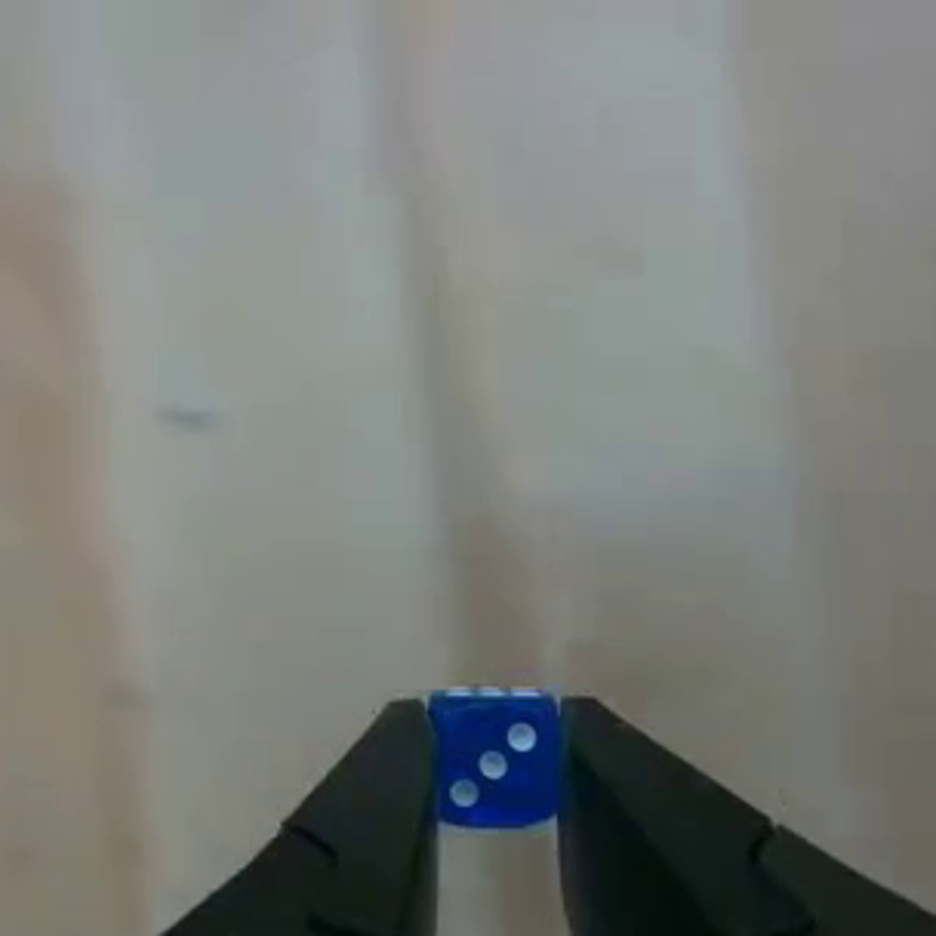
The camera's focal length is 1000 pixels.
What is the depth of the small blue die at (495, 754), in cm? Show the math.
Actual span: about 1.4 cm
Edge pixels: (495, 688), (495, 826)
Span in the image = 826 - 688 = 138 px
Distance = focal length * actual span / span in the image = 1000 * 1.4 / 138 = 10.1 cm
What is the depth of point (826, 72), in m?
0.13
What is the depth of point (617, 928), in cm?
8.0
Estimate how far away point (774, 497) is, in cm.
12.8
